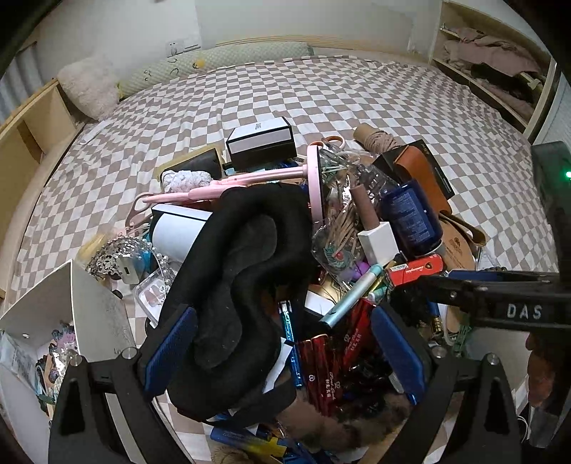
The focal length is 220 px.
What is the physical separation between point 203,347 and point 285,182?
177mm

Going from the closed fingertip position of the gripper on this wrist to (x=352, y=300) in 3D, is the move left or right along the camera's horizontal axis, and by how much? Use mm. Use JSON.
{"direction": "right", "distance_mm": 60}

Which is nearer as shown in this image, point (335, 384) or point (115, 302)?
point (335, 384)

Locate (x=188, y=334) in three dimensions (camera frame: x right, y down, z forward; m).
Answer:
(-0.048, 0.046, 0.098)

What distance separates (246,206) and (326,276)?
10.4cm

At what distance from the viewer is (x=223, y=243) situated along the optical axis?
0.566 ft

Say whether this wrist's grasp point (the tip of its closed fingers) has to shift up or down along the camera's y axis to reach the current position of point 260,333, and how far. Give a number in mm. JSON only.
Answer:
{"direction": "down", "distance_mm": 26}

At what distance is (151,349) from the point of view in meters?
0.07

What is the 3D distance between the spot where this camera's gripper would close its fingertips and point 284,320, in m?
0.06

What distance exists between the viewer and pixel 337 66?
644 millimetres

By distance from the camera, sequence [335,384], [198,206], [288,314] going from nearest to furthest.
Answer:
[335,384] < [288,314] < [198,206]

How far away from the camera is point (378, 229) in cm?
20.0

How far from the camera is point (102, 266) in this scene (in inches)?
8.06

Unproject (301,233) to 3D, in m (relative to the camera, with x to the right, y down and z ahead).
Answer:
(0.016, -0.010, 0.188)

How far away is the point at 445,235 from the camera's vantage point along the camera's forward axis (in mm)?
234

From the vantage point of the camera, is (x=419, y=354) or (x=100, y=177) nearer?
(x=419, y=354)

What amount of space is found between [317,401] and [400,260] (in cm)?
15.5

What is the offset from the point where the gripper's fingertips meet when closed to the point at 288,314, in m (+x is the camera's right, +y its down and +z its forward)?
(0.005, 0.027, 0.055)

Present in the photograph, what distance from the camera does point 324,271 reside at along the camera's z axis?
0.664 ft

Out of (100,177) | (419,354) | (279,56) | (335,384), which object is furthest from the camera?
(279,56)

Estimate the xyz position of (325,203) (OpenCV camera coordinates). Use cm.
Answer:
(4.1, -4.0, 20.9)

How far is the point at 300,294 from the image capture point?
0.644 ft

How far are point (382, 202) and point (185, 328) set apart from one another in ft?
0.70

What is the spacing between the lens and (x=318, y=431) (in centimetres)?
11.5

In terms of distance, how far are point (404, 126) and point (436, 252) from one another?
41.1 cm

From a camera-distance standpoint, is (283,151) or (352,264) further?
(283,151)

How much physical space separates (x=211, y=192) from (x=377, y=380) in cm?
24.5
